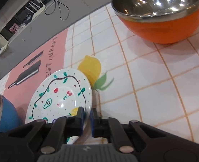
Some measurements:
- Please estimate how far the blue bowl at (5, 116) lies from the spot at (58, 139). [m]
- 0.19 m
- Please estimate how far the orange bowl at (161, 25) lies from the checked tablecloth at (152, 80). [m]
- 0.07 m
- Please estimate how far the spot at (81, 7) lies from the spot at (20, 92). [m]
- 1.14 m
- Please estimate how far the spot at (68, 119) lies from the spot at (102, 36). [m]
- 0.19 m
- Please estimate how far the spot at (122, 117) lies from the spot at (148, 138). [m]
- 0.09 m
